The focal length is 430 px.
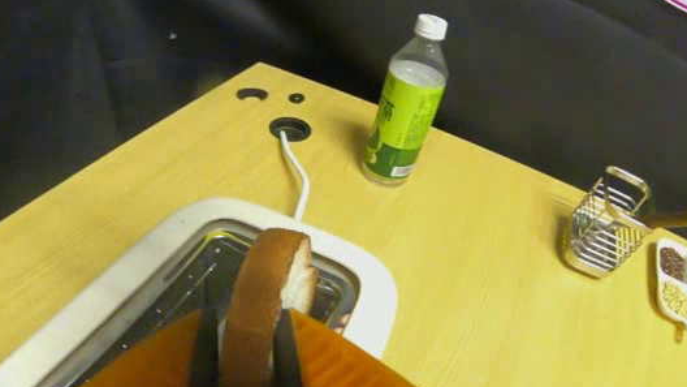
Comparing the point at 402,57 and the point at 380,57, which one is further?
the point at 380,57

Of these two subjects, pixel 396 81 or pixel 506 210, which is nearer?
pixel 396 81

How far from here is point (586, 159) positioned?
0.603m

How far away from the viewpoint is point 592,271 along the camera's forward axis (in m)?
0.434

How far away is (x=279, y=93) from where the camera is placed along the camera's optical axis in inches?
24.56

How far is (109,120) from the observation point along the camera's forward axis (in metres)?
0.799

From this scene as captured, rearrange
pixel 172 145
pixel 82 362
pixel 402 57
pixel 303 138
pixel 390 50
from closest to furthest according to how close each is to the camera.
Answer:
pixel 82 362
pixel 402 57
pixel 172 145
pixel 303 138
pixel 390 50

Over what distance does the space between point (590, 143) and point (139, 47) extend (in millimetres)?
826

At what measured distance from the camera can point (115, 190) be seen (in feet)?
1.302

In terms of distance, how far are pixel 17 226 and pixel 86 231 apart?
0.250 ft

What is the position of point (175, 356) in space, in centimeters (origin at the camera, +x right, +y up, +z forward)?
(-4.5, -5.5, 10.6)

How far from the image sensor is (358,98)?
65.7cm

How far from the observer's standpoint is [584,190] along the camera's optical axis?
636 millimetres

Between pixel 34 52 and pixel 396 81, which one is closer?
pixel 396 81

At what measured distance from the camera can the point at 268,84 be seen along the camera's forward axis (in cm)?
64.2

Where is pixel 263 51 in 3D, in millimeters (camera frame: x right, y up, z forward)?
(-134, 284, 697)

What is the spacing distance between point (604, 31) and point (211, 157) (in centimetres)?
56.3

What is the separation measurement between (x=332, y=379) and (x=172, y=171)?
395 millimetres

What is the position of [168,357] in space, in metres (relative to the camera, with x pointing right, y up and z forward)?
(-0.046, -0.055, 0.105)

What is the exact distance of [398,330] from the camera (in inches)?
13.78

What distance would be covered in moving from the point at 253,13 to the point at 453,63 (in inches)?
13.69

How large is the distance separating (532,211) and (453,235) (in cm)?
14.2

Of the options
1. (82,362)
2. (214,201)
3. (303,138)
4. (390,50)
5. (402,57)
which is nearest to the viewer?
(82,362)
